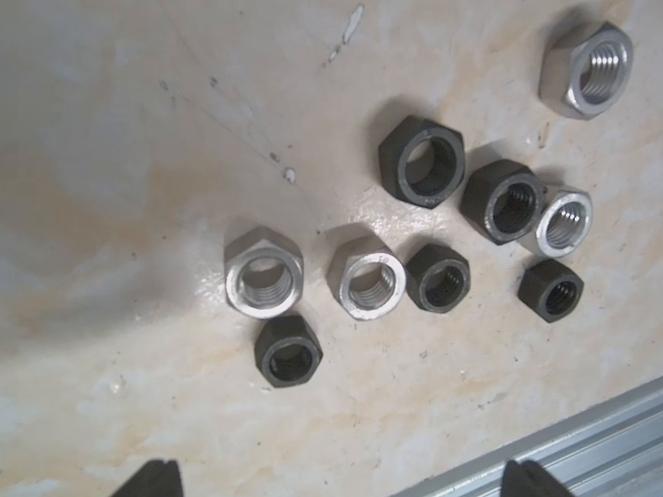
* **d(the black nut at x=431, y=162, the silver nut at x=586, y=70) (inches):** 2.3
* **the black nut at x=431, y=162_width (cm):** 2.8
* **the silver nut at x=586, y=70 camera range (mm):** 128
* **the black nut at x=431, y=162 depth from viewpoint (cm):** 12.4
